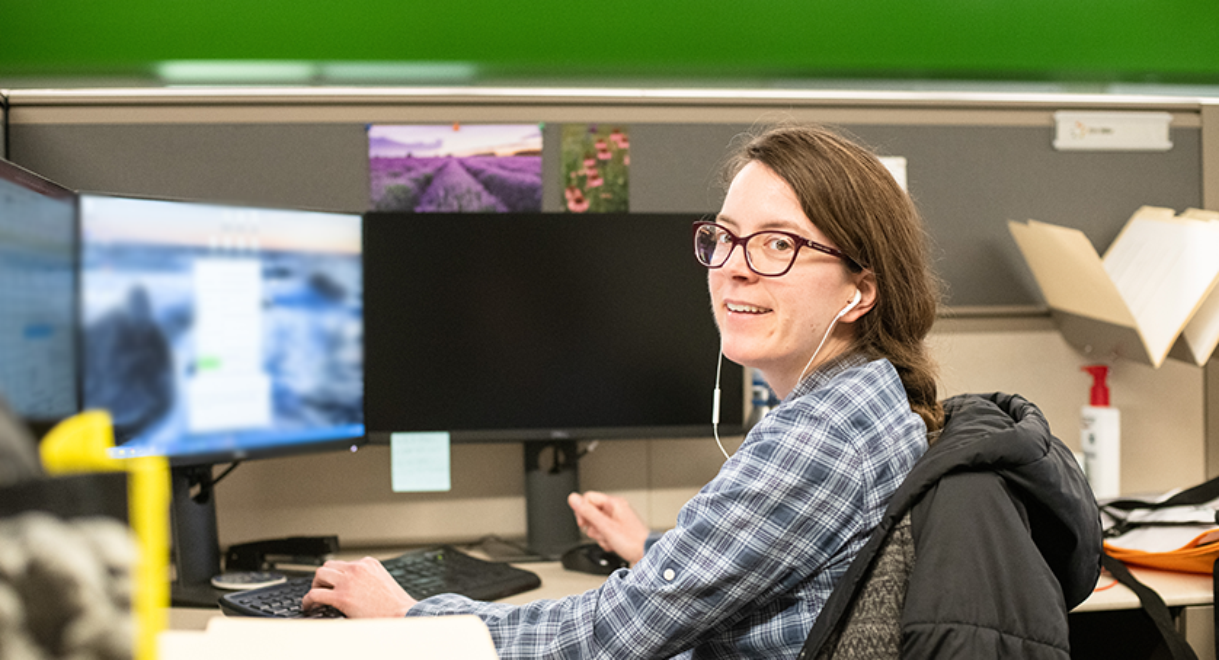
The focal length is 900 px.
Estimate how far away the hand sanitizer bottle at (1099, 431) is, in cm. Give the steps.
Edges: (1100, 364), (1099, 499)
Actual span: about 24.5 cm
Span in pixels = sqrt((1100 - 1099)^2 + (499 - 364)^2) = 135 px
Depth = focal length * actual span / span in pixels = 900 * 24.5 / 135 = 163.3 cm
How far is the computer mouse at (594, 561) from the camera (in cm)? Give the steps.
Edges: (563, 554), (628, 565)
Actual span: about 10.3 cm
Span in pixels = sqrt((628 - 563)^2 + (565 - 554)^2) = 66 px
Depth = focal length * actual span / span in pixels = 900 * 10.3 / 66 = 140.5 cm
